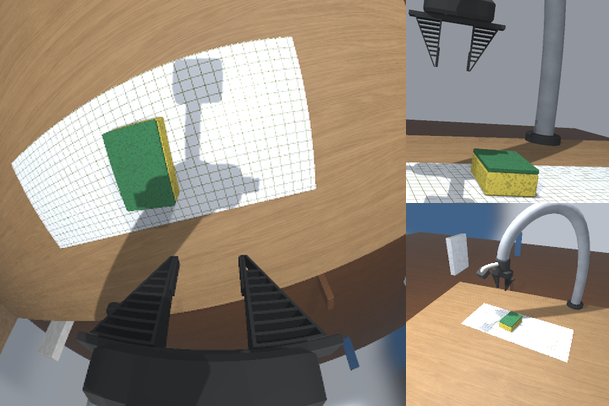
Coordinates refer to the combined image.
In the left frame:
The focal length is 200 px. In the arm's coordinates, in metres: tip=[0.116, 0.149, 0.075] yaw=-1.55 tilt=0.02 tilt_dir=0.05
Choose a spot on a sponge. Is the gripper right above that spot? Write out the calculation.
Sponge: pixel (143, 164)
Where the gripper would land: (213, 175)
Gap right in the picture ≈ -0.075 m
Gap up in the picture ≈ 0.033 m
Picture right, in the arm's axes = (cos(yaw), sin(yaw)) = (cos(-1.55), sin(-1.55)) = (0.021, -1.000)
Picture up, in the arm's axes = (-sin(yaw), cos(yaw)) = (1.000, 0.021)
Move = gap right × picture right + gap up × picture up = -0.075 × (0.021, -1.000) + 0.033 × (1.000, 0.021) = (0.031, 0.076) m
Target = tip + move = (0.116, 0.149) + (0.031, 0.076) = (0.147, 0.225) m
Length of the move = √(0.031² + 0.076²) = 0.082 m
Lined up (within 0.02 m)? 0.082 ≥ 0.02, so no
